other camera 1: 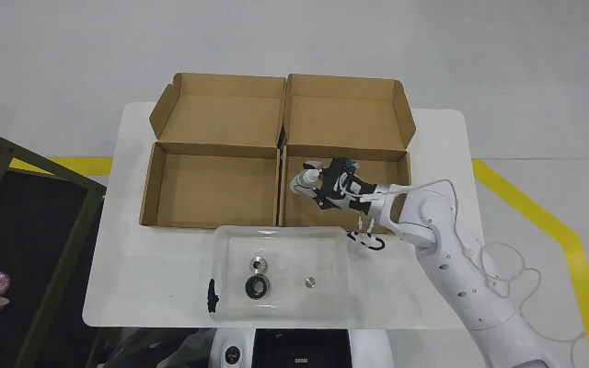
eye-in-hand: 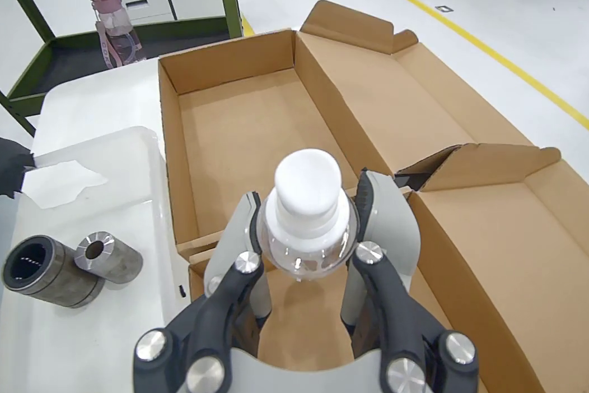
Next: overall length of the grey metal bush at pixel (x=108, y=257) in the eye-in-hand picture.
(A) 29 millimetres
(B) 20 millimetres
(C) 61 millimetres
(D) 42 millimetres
(C) 61 millimetres
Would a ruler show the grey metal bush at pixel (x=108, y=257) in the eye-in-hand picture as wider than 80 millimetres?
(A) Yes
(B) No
(B) No
